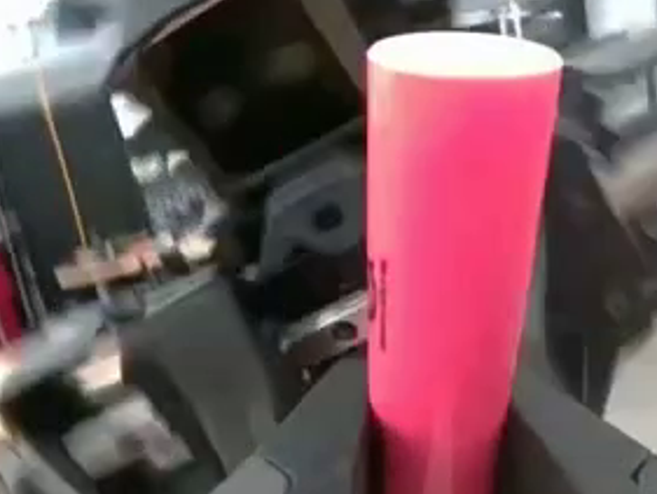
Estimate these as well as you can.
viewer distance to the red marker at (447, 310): 8 centimetres
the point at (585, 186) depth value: 15 centimetres
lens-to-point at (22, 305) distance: 474 centimetres
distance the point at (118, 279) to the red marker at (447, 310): 447 centimetres
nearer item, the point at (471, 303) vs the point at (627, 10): the point at (471, 303)
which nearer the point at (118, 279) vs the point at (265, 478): the point at (265, 478)
